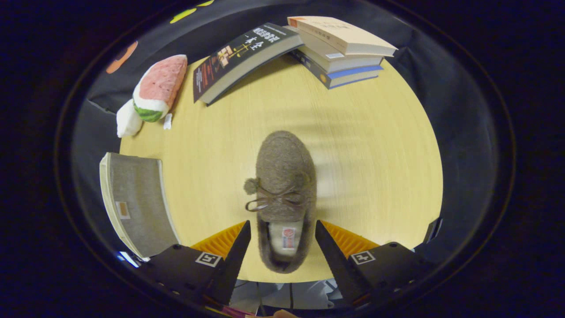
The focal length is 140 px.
Which is at less depth: point 370,157 or point 299,91?
point 370,157
what is distance of point 274,183 to the camera
(in inches) Leave out the unit.
6.3
how far away is point 353,63 from the camera in this shot
(in inches) Leave out the unit.
7.3
how far apart point 399,109 and point 195,148
(in inches) Leave out the unit.
18.1
How far does the camera sit from point 195,148? (in inches) Leave out the unit.
10.1
Is the gap between the camera and point 242,123 smaller than 8 in? True or false?
false
How much distance separates the camera from point 399,109? (in inches) Leave out the unit.
8.8
